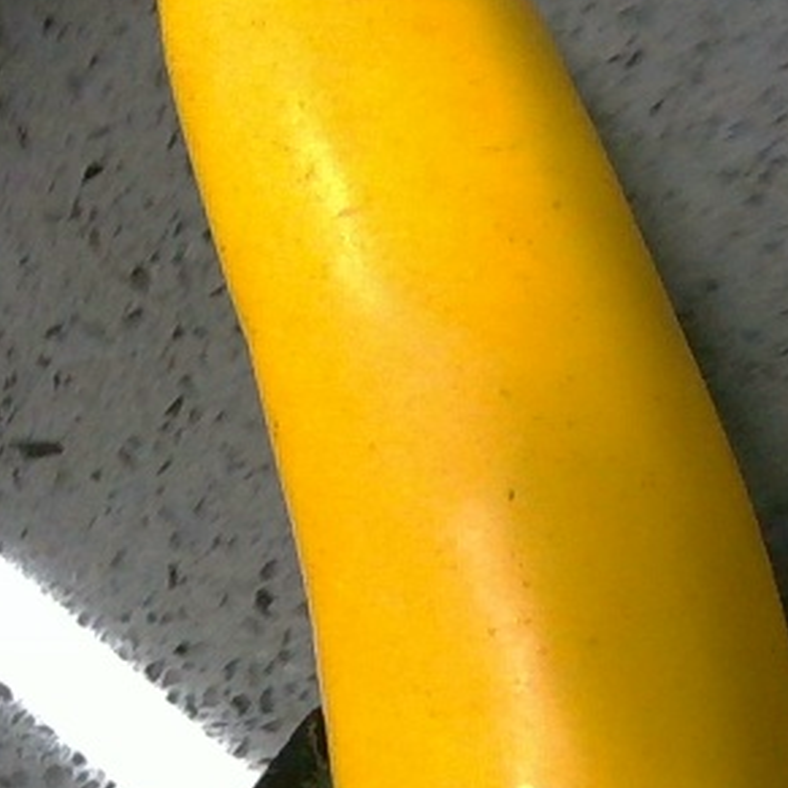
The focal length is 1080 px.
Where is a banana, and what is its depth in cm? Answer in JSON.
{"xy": [483, 534], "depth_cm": 7.7}
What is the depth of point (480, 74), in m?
0.089
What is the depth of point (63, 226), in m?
0.144
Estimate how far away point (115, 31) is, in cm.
15.1
